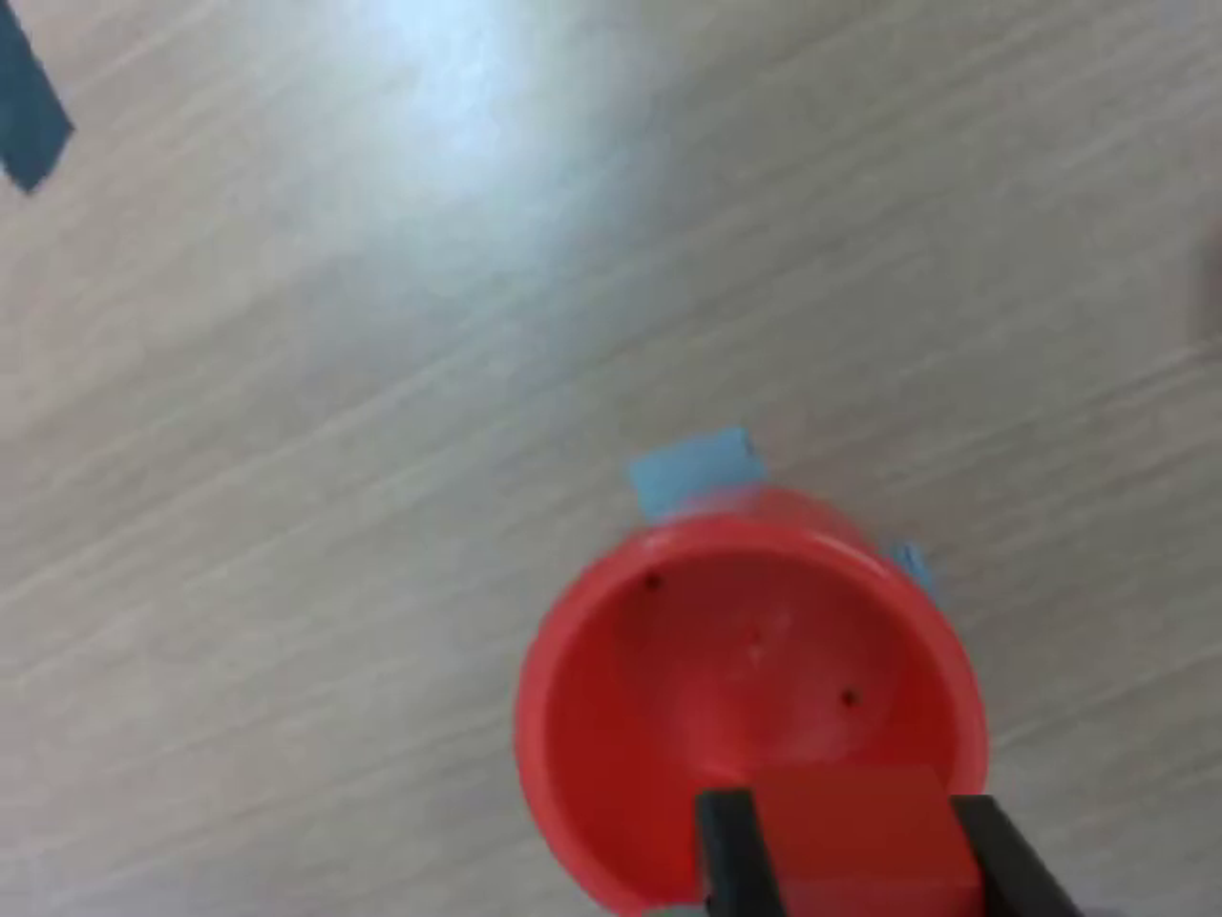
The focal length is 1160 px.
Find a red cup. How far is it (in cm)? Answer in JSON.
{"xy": [745, 639], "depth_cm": 30.6}
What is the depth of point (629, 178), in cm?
29.2
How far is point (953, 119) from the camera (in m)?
0.28
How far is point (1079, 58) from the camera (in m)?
0.27
